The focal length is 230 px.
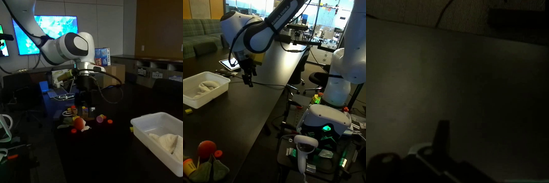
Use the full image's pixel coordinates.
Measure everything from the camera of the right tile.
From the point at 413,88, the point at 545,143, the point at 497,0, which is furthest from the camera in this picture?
the point at 497,0

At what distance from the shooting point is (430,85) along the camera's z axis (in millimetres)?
492

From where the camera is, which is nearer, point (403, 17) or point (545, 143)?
point (545, 143)

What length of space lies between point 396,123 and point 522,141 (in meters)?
0.283

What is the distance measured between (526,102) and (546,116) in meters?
0.043

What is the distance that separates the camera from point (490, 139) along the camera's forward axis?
446 millimetres

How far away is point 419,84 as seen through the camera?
1.647ft

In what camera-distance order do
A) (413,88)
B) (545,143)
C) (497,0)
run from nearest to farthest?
(545,143) < (413,88) < (497,0)

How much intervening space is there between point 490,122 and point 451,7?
38.41 inches

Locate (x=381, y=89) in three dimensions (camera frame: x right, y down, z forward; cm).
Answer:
(-17.4, -0.4, 54.2)

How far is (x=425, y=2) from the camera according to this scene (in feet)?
4.274

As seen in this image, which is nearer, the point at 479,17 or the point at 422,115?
the point at 422,115

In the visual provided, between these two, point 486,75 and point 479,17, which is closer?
point 486,75

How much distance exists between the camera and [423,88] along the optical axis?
19.65 inches

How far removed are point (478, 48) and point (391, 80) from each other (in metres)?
0.216

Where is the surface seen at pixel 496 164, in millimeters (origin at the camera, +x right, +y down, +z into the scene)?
(75, 142, 441)

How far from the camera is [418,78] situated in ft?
1.648

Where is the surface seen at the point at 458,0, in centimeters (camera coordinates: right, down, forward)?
(0.7, -48.9, 125.1)

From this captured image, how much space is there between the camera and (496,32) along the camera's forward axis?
1.182 m

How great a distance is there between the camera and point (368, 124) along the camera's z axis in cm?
56.0

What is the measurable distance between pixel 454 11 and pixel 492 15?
0.221 meters

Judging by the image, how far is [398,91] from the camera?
52.4 centimetres

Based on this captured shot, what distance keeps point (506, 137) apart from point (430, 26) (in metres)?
1.003
